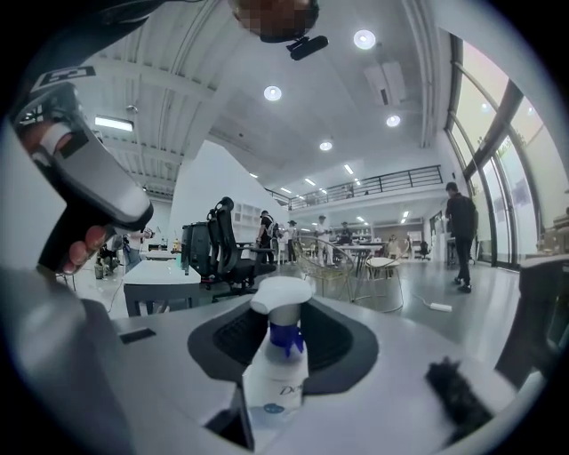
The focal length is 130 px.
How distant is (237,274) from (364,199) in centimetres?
549.1

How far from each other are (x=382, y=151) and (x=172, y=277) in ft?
24.621

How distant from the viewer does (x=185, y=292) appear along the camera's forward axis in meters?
0.563

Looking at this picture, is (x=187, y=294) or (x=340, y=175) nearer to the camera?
(x=187, y=294)

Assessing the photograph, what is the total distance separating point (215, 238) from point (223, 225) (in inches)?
26.64

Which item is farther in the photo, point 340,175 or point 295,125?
point 340,175

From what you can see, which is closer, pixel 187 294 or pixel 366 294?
pixel 187 294

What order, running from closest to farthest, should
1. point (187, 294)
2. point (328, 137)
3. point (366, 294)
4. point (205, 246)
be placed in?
point (187, 294) → point (366, 294) → point (205, 246) → point (328, 137)

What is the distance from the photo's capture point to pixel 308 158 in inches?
262.78

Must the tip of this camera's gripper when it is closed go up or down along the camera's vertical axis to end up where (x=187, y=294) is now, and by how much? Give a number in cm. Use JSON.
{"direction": "down", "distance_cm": 29.8}

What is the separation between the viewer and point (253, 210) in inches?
166.13

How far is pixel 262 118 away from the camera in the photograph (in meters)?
4.421

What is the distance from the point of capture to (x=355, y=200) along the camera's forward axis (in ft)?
17.135

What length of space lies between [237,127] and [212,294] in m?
6.350

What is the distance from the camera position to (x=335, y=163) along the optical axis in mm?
6510

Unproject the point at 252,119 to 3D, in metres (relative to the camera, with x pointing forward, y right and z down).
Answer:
(4.439, -1.491, -4.467)

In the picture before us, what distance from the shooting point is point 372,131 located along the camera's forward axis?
4.223m

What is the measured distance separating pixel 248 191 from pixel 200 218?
191.1 centimetres

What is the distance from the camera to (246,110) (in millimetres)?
3981

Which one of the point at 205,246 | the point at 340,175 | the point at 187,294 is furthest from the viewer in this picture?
the point at 340,175

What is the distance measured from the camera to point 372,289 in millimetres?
1574

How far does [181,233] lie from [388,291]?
363.8cm

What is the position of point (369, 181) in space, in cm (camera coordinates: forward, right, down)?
(528.3, 362.3, -212.8)

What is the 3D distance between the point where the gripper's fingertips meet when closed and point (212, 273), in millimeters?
2581

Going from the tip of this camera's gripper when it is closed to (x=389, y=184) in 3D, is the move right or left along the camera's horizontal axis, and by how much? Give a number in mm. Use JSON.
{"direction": "right", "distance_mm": 4248}

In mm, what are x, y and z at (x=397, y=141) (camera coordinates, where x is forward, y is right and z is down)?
(4165, 4697, -3764)

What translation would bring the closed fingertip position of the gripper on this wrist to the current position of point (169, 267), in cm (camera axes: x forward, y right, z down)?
(66.2, -87.0, 22.7)
